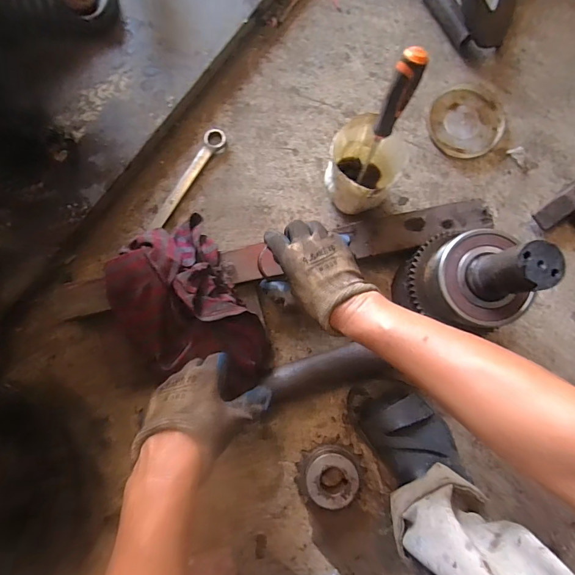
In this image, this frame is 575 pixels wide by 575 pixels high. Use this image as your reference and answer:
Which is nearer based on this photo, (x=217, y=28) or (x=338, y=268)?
(x=338, y=268)

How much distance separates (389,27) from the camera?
622 millimetres

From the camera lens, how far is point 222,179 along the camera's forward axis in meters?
0.589

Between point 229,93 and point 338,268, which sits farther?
point 229,93

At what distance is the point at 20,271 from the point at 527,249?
24.99 inches

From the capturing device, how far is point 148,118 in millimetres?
568

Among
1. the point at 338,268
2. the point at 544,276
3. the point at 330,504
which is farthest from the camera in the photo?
the point at 330,504

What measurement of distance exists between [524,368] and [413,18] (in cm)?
59.7

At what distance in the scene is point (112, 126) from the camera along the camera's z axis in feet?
1.864

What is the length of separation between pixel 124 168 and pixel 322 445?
49.8 centimetres

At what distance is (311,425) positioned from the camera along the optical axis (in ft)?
1.803

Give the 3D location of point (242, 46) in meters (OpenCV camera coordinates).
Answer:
(-0.072, -0.389, 0.612)

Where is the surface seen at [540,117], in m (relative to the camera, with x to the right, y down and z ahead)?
(0.404, -0.271, 0.607)

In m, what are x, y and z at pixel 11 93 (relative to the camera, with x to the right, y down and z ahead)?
(-0.408, -0.286, 0.561)

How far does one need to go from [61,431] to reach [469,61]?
2.643 ft

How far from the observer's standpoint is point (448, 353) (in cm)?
33.4

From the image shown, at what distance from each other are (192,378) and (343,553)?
0.384m

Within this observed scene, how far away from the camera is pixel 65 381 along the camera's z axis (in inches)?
22.39

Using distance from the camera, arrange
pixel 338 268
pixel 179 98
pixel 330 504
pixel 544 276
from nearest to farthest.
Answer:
1. pixel 544 276
2. pixel 338 268
3. pixel 330 504
4. pixel 179 98

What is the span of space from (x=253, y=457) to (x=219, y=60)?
0.596 m

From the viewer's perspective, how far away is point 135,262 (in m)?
0.444

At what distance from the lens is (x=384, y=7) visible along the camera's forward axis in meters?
0.624
